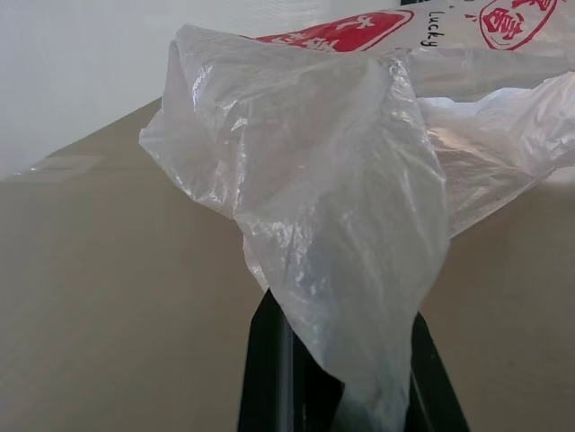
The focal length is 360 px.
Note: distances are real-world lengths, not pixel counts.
distance from the point at (307,360) to the point at (262,350) is roughly 0.009 m
Along the camera's viewing axis, the point at (307,360) is 0.063 m out.
As the crow flies, the point at (253,381) to the point at (307,346) is 0.011 m.
From where the picture was taken, the point at (307,346) is about 0.063 m away.
The range from the camera to the point at (422,347) is 0.067 m.
